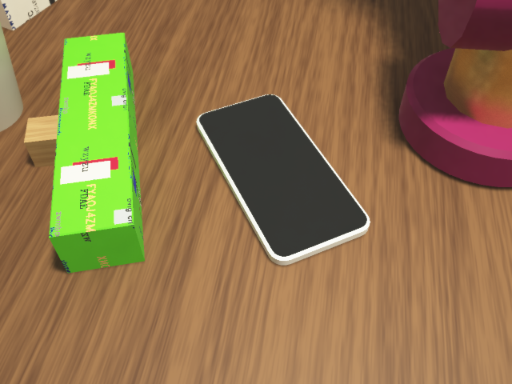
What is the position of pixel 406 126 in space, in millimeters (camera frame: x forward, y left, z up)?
(389, -112, 49)

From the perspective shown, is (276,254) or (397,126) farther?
(397,126)

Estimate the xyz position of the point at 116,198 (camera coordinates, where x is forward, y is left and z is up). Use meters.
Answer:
(0.309, 0.083, -0.004)

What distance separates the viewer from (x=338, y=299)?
0.310 meters

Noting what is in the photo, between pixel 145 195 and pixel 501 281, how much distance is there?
236 mm

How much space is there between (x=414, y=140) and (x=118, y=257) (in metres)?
0.222

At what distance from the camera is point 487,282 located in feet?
1.041

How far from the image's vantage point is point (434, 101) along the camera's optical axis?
1.221 ft

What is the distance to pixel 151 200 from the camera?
0.359 metres

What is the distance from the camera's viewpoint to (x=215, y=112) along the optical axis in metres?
0.405

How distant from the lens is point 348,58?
18.21 inches

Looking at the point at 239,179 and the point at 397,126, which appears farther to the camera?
the point at 397,126

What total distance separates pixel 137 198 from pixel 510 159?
24.3cm

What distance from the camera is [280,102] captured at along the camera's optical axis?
0.413 metres

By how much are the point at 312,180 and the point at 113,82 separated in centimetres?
16.1

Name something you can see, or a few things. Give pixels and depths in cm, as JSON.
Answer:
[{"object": "phone", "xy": [281, 179], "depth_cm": 36.0}]

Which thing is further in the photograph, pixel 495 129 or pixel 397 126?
pixel 397 126

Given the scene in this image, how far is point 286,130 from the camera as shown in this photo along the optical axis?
391mm
